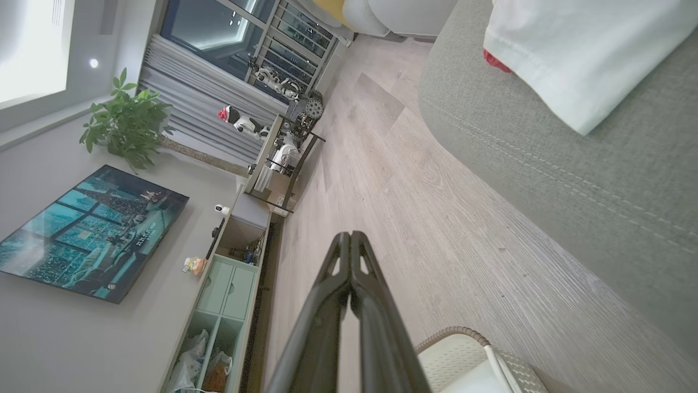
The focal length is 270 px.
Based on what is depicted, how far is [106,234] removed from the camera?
1855 mm

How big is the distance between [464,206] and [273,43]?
3.54 m

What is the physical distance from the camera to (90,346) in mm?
1421

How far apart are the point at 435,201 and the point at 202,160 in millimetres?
2690

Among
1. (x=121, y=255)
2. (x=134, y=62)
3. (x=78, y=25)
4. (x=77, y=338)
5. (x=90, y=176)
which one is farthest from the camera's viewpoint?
(x=134, y=62)

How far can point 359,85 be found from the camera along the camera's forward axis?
84.12 inches

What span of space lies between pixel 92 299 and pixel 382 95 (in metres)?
2.11

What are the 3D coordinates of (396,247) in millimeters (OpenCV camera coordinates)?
(157, 164, 894)

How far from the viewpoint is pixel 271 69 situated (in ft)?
10.51

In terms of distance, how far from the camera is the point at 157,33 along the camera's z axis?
3195 mm

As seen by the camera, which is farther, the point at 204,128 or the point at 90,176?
the point at 204,128

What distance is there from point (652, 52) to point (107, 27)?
14.184 ft

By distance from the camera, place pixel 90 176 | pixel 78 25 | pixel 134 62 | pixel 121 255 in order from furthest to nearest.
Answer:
pixel 134 62 → pixel 78 25 → pixel 90 176 → pixel 121 255

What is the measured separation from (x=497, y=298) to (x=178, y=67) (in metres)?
3.99

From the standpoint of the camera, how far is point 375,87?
176.7 cm

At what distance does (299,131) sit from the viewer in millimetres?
3410

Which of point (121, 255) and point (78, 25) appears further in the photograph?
point (78, 25)

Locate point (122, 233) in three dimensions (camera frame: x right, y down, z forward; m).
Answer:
(-1.616, 0.254, 1.925)

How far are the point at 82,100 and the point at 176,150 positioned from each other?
136.8 centimetres

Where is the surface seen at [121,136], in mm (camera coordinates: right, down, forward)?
(-2177, -594, 2571)

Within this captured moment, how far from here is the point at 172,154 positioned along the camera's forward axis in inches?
114.61

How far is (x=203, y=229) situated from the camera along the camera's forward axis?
94.02 inches

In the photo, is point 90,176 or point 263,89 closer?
point 90,176
